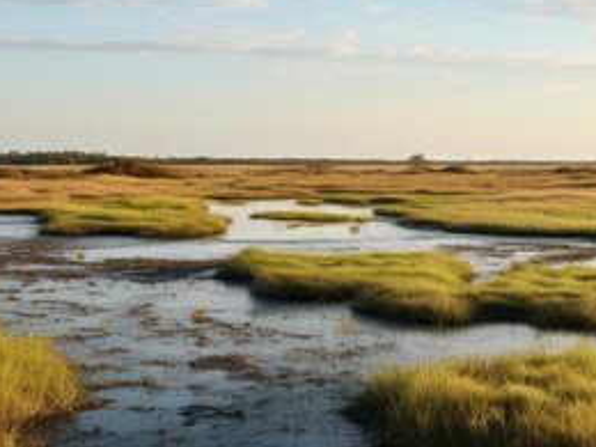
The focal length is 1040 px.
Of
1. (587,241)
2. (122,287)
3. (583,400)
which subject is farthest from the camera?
(587,241)

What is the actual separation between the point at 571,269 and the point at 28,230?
33.5m

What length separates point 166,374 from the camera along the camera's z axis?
2039 centimetres

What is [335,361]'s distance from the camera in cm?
2131

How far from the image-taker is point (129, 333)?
82.7 feet

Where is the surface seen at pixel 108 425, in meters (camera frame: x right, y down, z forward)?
(-2.86, 3.10, 16.72)

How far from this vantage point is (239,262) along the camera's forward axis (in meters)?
37.0

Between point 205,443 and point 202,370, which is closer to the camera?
point 205,443

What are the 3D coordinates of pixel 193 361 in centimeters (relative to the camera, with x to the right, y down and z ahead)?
(-206, 277, 2161)

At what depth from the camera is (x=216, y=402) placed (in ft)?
59.3

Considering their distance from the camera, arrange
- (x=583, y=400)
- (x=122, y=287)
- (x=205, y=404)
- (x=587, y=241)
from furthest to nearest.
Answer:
(x=587, y=241) > (x=122, y=287) > (x=205, y=404) > (x=583, y=400)

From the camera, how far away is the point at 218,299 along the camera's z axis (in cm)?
3096

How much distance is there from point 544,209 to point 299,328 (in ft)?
151

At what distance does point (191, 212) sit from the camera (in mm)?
67092

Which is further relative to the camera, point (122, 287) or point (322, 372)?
point (122, 287)

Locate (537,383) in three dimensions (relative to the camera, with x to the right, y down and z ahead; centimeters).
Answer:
(380, 257, 1630)

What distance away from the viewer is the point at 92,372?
20.7 meters

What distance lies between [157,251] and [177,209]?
921 inches

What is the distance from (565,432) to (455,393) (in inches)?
83.2

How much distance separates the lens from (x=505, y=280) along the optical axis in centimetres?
3112

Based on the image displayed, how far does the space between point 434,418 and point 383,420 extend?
4.28ft

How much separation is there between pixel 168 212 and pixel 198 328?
1608 inches

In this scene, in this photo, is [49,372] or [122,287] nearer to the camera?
[49,372]
